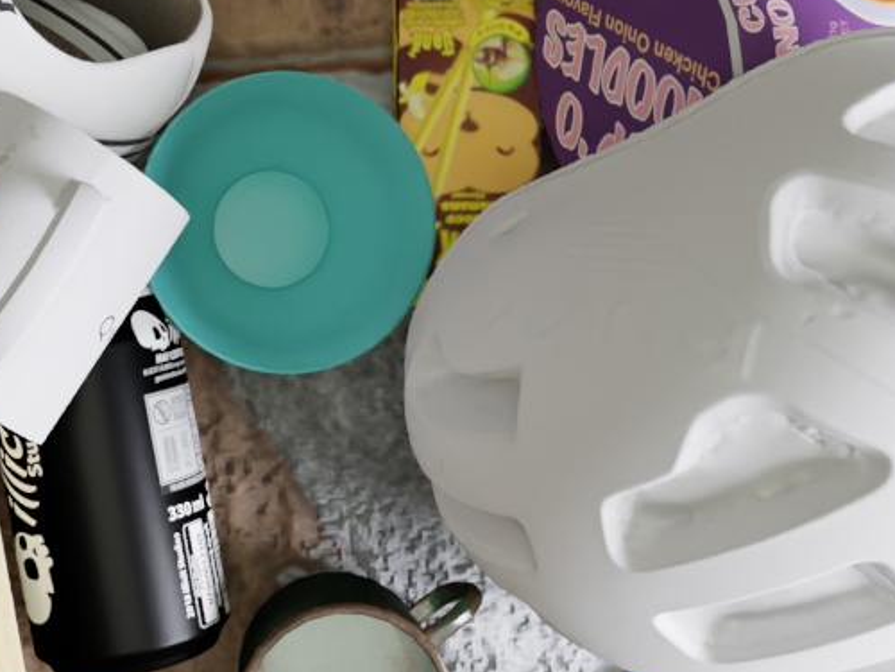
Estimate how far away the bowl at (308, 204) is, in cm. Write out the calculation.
Edge pixels: (289, 71), (289, 374)
Real size ≈ 12.5 cm
Size in pixels = 374 − 71 = 303 px
Focal length ≈ 1640 px
Distance from the camera = focal length × real size / size in pixels = 1640 × 12.5 / 303 = 67.7 cm
